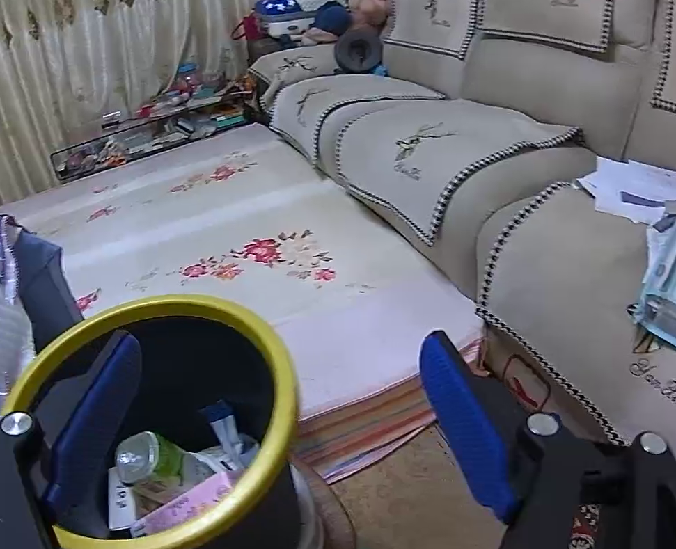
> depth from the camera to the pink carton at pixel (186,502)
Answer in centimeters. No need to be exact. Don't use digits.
Twenty-eight centimetres
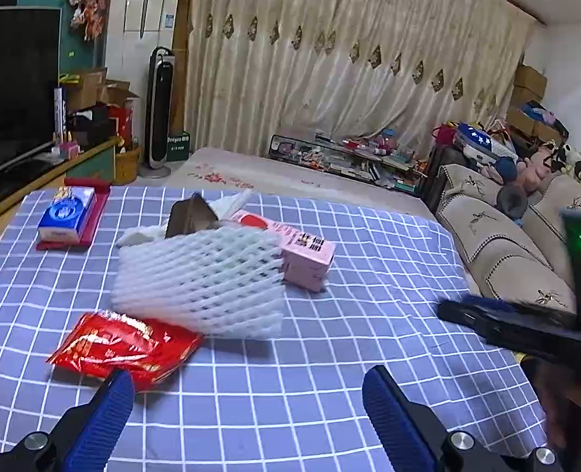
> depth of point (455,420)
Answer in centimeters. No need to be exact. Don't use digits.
Twenty-four centimetres
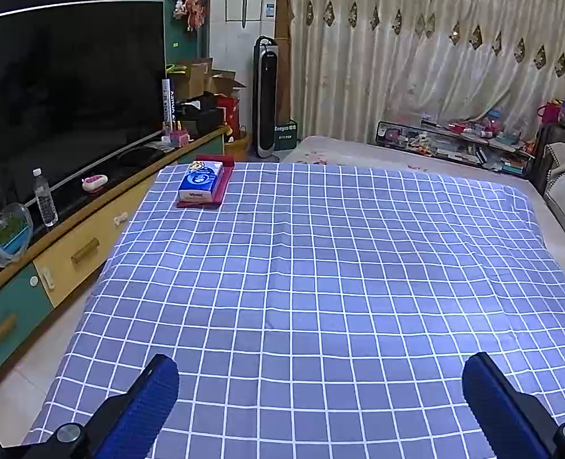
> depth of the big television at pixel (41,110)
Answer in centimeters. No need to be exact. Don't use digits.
One hundred twenty centimetres
